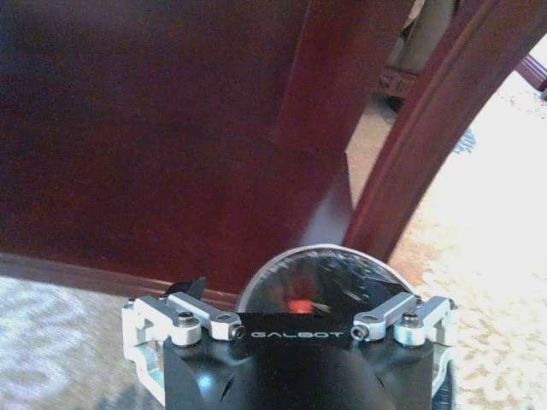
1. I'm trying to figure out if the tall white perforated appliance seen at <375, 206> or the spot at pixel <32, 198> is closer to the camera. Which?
not in frame
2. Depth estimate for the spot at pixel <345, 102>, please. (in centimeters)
73.4 cm
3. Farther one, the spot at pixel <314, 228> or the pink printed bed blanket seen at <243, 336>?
not found
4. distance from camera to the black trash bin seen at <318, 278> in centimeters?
42.4 cm
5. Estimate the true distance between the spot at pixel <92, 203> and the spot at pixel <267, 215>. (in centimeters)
32.2 cm
